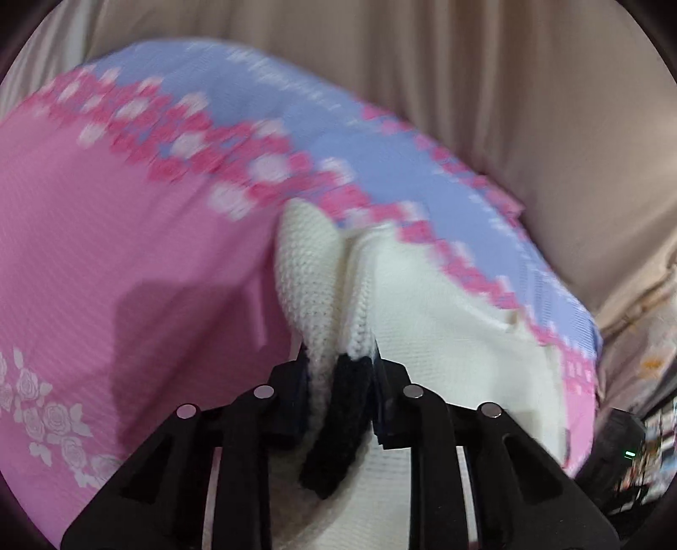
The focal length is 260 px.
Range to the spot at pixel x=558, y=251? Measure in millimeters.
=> about 472 mm
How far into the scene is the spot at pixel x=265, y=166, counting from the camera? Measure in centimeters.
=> about 22.1 cm
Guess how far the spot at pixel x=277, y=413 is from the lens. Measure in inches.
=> about 2.8 in
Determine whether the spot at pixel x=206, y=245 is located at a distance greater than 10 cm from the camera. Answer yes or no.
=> yes
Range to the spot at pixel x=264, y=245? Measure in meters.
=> about 0.186 m
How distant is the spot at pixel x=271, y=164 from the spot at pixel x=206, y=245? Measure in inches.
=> about 4.3 in
